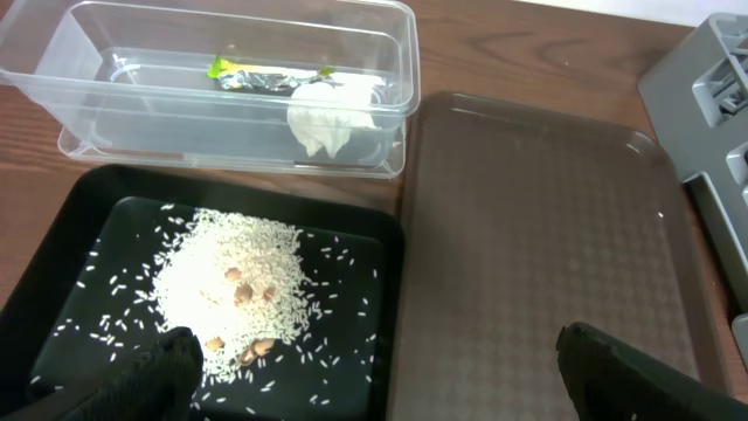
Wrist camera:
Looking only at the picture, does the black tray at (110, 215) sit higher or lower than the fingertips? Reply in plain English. The black tray at (110, 215) is higher in the picture.
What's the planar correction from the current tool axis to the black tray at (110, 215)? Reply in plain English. The alignment correction needed for the black tray at (110, 215) in the gripper's own frame is 23.6cm to the left and 7.8cm down.
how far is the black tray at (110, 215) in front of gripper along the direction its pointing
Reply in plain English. Along the gripper's pointing direction, the black tray at (110, 215) lies ahead of the fingertips by 22.7cm.
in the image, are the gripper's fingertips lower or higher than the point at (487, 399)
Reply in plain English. In the image, the gripper's fingertips appear higher than the point at (487, 399).
